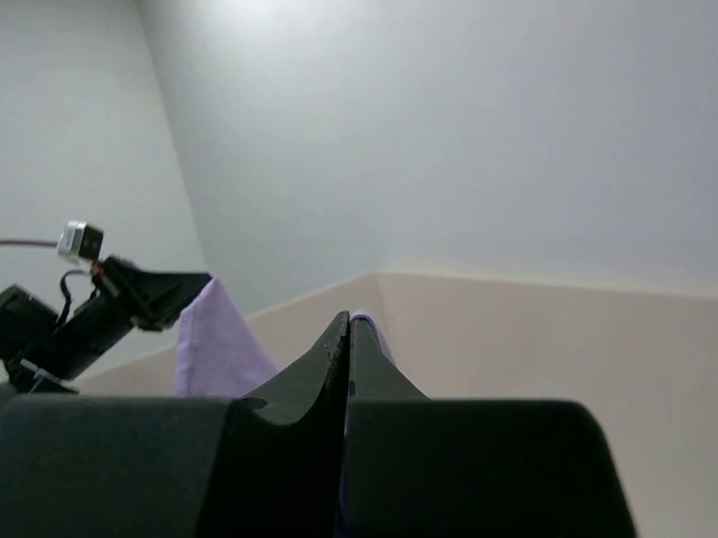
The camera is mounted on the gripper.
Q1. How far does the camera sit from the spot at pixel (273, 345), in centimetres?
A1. 98.6 cm, roughly.

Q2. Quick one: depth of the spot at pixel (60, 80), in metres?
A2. Roughly 1.673 m from the viewpoint.

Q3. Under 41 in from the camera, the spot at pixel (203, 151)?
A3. no

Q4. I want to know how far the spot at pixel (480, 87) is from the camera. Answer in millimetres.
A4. About 815 mm from the camera.

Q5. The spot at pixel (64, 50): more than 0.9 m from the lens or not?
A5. yes

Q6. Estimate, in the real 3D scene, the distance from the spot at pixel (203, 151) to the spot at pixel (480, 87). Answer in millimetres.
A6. About 1372 mm apart.

